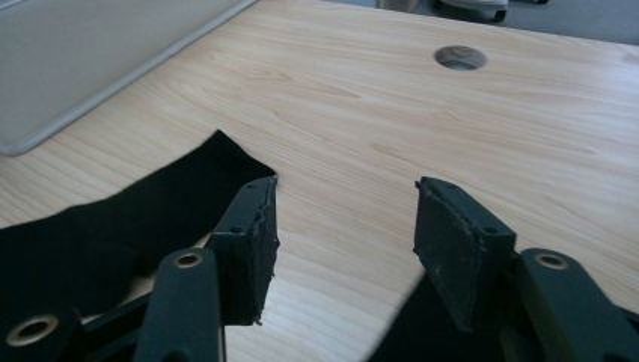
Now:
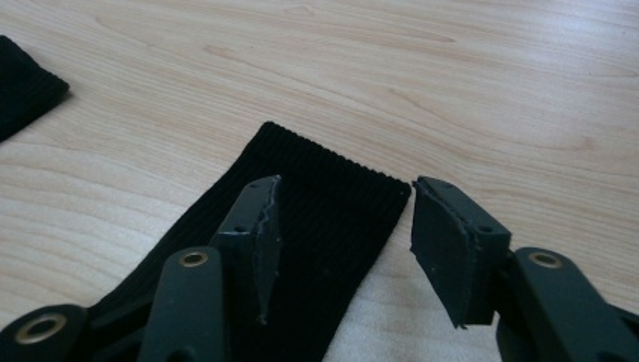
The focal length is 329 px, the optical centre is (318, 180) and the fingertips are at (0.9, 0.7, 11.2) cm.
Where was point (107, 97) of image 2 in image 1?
[303, 185]
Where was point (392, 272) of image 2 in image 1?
out of view
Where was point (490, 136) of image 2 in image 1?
out of view
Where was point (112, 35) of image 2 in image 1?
[292, 128]
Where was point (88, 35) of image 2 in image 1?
[272, 127]
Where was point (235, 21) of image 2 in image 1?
[392, 122]
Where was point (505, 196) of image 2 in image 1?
out of view
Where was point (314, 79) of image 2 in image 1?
[475, 181]
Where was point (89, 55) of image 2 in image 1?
[278, 145]
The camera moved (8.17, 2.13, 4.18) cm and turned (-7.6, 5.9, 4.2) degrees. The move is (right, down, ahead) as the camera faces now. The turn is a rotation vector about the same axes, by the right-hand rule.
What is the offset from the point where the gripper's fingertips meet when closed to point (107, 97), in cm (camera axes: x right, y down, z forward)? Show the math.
Same point in image 1: (303, 185)
Lens distortion: small
Without the rotation = (303, 185) rotated by (7.6, -5.9, -4.2) degrees = (267, 143)
Shift in x = 267 - 107 = 160 px
Pixels from centre = 267 - 318 = -51 px
Depth = (focal length × move right - pixels from centre × move ahead) / shift = (329 × 8.17 - (-51) × 4.18) / 160 = (2687.93 - (-213.18)) / 160 = 2901.11 / 160 = 18.1 cm
Right of the camera = (x - centre x) × depth / focal length = (107 - 318) × 18.1 / 329 = -11.6 cm
Down from the camera = (y - centre y) × depth / focal length = (97 - 180) × 18.1 / 329 = -4.6 cm
From the fingertips = (right, down, depth) - fingertips = (-11.6, -4.6, 18.1) - (0.9, 0.7, 11.2) = (-12.5, -5.3, 6.9) cm
Between the fingers? no
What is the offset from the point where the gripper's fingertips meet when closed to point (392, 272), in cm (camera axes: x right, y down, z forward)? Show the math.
Same point in image 1: out of view, so can't triangulate
Depth by eye ≈ 12.0 cm
Right of the camera = (x - centre x) × depth / focal length = (392 - 318) × 12.0 / 329 = 2.7 cm
Down from the camera = (y - centre y) × depth / focal length = (272 - 180) × 12.0 / 329 = 3.4 cm
From the fingertips = (right, down, depth) - fingertips = (2.7, 3.4, 12.0) - (0.9, 0.7, 11.2) = (1.8, 2.7, 0.8) cm
Between the fingers? no
